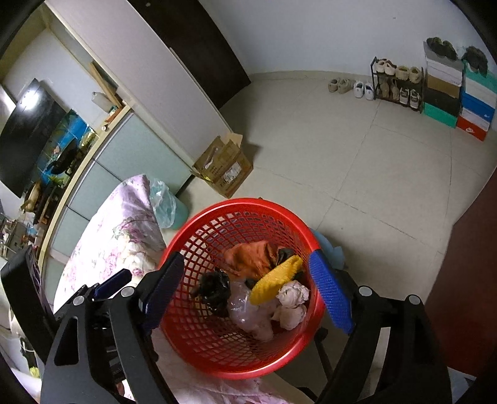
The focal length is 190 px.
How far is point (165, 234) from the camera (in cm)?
119.6
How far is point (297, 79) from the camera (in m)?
1.607
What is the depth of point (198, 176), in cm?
119.4
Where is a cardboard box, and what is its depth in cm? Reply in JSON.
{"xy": [223, 166], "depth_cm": 105.3}
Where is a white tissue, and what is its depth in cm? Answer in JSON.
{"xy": [294, 293], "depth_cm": 23.8}
